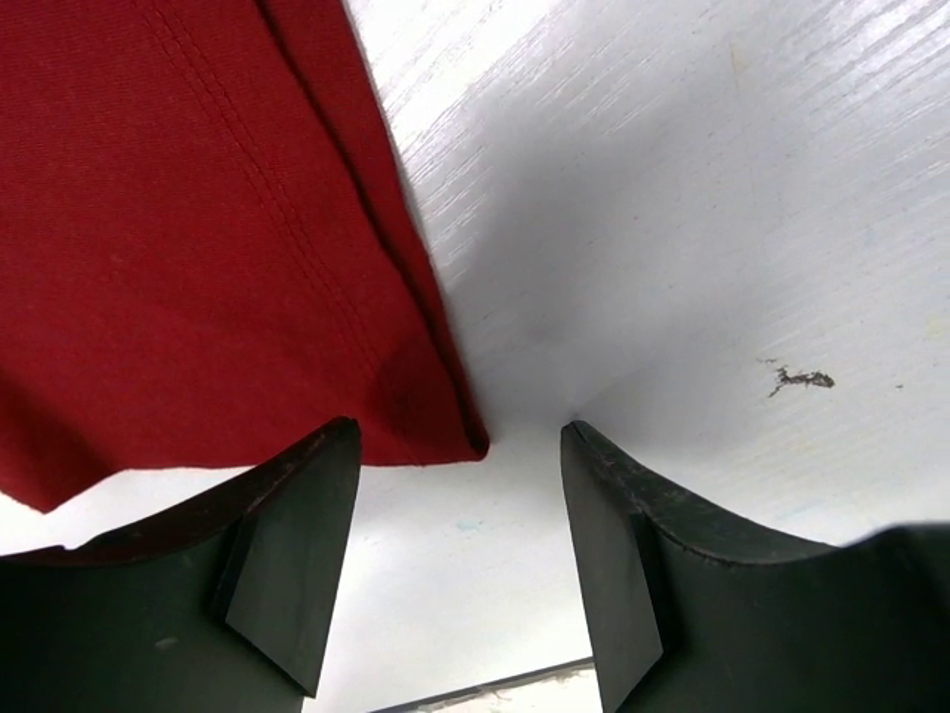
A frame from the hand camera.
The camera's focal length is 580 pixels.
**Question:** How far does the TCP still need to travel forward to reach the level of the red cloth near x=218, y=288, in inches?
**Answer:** 1.0 in in the pointing direction.

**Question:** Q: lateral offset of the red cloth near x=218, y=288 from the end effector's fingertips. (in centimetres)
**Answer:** It comes to 6.0 cm left.

